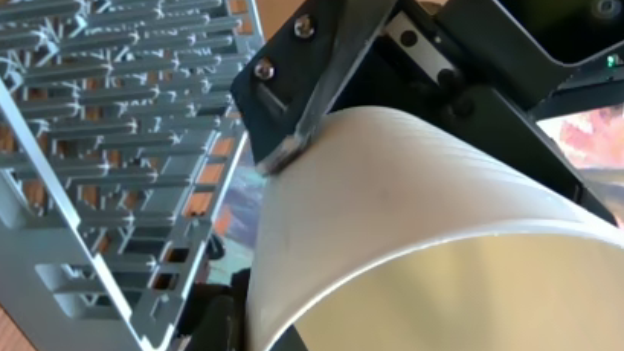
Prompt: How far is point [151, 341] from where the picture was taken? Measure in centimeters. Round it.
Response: I'd say 39 centimeters.

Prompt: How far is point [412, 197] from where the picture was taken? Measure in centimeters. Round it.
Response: I'd say 9 centimeters.

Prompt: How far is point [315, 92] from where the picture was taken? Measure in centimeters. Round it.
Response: I'd say 13 centimeters.

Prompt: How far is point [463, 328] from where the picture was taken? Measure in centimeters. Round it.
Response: I'd say 14 centimeters.

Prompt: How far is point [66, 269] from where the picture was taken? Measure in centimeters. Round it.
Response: I'd say 33 centimeters.

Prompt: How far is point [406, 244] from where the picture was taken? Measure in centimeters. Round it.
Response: I'd say 7 centimeters.

